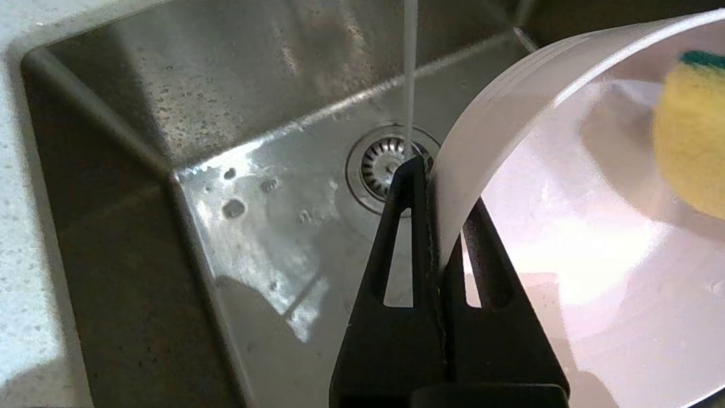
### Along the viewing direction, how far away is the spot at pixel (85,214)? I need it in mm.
approx. 311 mm

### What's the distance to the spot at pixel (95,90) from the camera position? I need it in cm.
approx. 37.4 cm

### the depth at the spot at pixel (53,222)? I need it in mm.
approx. 274 mm

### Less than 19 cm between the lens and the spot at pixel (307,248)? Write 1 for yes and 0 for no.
0

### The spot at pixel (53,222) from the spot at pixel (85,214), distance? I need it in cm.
approx. 3.8 cm

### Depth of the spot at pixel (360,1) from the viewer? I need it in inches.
approx. 16.7 in

